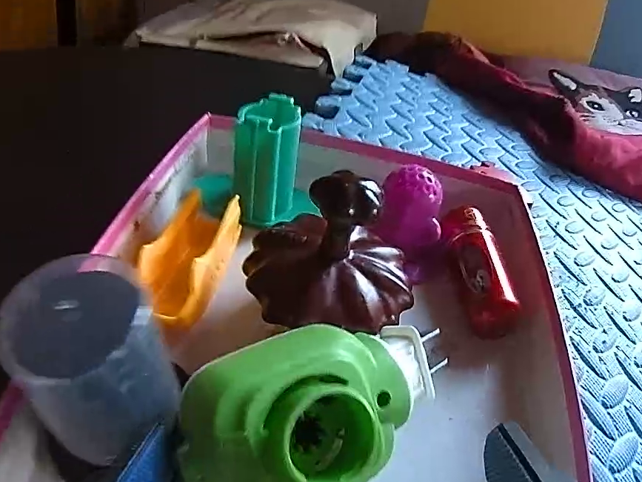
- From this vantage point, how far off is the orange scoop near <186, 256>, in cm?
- 17.8 centimeters.
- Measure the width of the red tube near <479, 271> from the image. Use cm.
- 2.4 centimeters.
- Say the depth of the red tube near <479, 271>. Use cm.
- 20.2 centimeters.
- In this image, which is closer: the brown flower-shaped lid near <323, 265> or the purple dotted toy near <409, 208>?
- The brown flower-shaped lid.
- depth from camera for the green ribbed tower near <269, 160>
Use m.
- 0.196 meters.
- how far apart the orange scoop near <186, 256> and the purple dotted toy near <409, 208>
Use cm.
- 10.1 centimeters.
